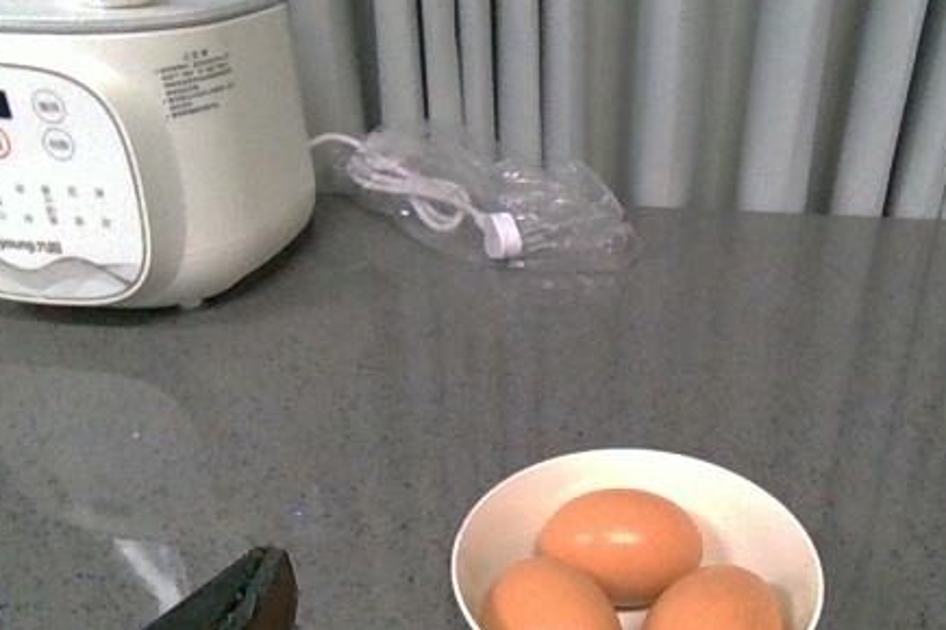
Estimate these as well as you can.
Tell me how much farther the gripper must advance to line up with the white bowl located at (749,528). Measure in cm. 16.7
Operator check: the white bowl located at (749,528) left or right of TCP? right
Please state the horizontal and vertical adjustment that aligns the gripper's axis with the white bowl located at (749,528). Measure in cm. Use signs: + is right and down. (5.9, 13.0)
